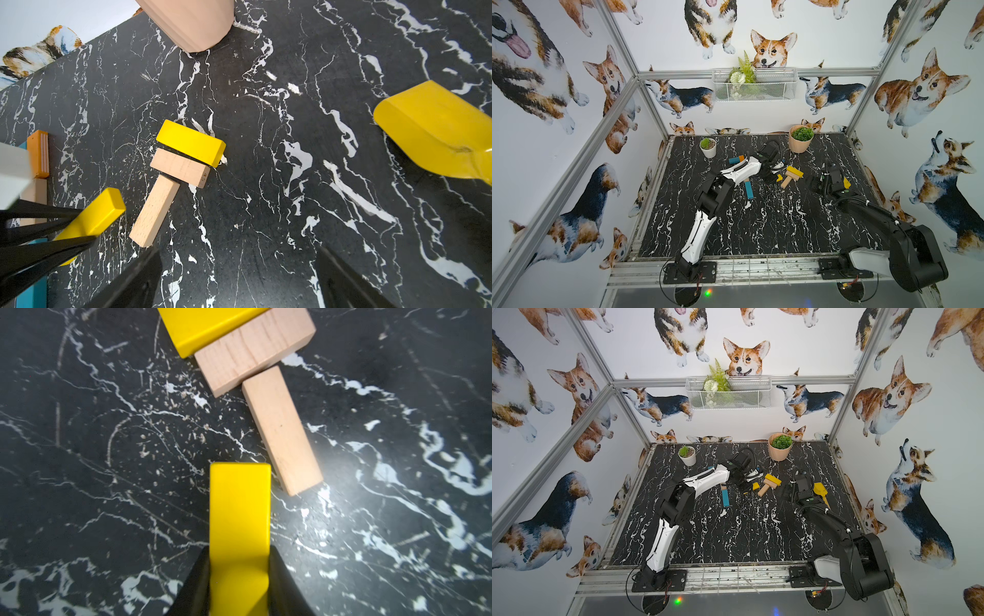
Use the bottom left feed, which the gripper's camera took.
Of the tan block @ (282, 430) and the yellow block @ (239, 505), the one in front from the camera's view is the yellow block.
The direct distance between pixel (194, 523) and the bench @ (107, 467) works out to 7 centimeters.
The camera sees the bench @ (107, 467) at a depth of 12 centimeters.
